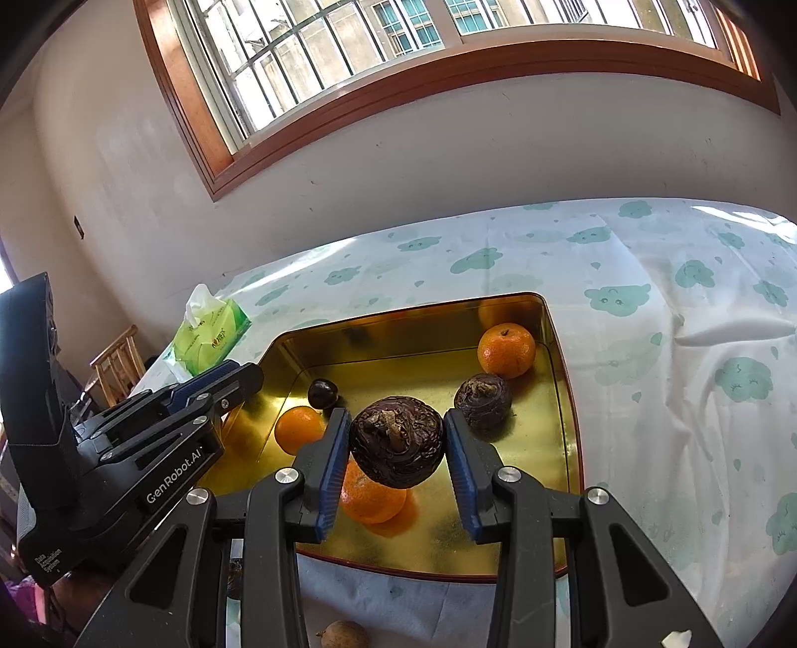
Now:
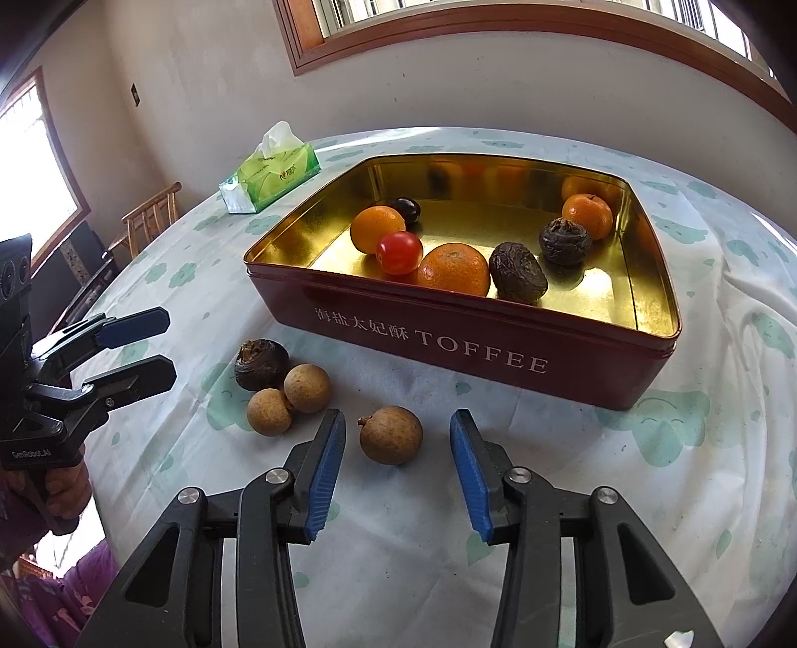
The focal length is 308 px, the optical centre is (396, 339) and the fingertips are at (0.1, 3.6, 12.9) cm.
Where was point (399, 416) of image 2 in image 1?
[343, 633]
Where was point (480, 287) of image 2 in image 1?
[388, 510]
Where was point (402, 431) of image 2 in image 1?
[347, 644]
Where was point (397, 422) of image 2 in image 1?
[341, 638]
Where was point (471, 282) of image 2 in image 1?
[379, 508]
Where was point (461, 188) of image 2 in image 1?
[381, 337]
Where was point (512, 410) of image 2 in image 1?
[440, 607]
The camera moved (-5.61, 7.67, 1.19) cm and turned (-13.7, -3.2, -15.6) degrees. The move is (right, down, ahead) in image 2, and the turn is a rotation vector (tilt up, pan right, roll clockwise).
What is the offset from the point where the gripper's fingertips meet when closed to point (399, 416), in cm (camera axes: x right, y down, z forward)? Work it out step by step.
Same point in image 1: (343, 633)
Lens distortion: too large to triangulate
Depth ≈ 11.8 cm
Right of the camera = (x − centre x) × depth / focal length = (399 − 396) × 11.8 / 308 = 0.1 cm
Down from the camera = (y − centre y) × depth / focal length = (416 − 339) × 11.8 / 308 = 3.0 cm
From the fingertips = (right, down, depth) − fingertips = (0.1, 3.0, 11.8) − (0.1, 3.6, 12.9) = (0.0, -0.6, -1.1) cm
Would the fingertips close on that exact spot? yes
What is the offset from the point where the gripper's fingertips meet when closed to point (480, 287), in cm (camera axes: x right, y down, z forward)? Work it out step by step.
Same point in image 1: (388, 510)
Lens distortion: too large to triangulate
Depth ≈ 15.6 cm
Right of the camera ≈ 4.4 cm
Down from the camera ≈ -2.7 cm
From the fingertips = (right, down, depth) − fingertips = (4.4, -2.7, 15.6) − (0.1, 3.6, 12.9) = (4.3, -6.3, 2.7) cm
Would the fingertips close on that exact spot? no
